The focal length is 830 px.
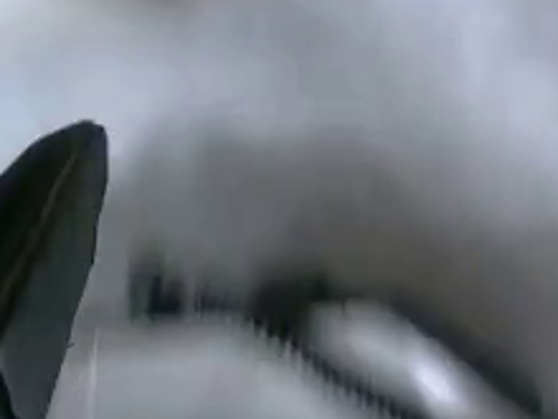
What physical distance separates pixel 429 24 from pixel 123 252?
0.381m

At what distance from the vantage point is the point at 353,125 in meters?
0.769

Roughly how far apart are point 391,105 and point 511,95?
0.109 metres

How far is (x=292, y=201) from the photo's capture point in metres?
0.796

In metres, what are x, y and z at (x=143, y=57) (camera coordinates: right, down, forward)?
(-0.131, -0.151, 0.823)

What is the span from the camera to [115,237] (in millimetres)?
854

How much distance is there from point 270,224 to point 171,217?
103 mm

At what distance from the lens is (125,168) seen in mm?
842

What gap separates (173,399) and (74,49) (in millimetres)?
413

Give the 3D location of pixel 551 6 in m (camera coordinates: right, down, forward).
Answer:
(0.242, -0.180, 0.700)

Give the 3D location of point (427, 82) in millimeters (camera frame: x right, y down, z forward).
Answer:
(138, -117, 744)

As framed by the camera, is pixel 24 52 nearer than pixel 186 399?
No

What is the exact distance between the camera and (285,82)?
0.784 metres

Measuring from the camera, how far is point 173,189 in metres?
0.832

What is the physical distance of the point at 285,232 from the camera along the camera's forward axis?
801 mm

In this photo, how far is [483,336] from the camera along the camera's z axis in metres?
0.755

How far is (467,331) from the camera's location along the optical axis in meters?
0.758

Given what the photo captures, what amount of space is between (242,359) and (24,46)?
0.464 m

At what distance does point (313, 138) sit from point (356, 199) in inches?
2.79
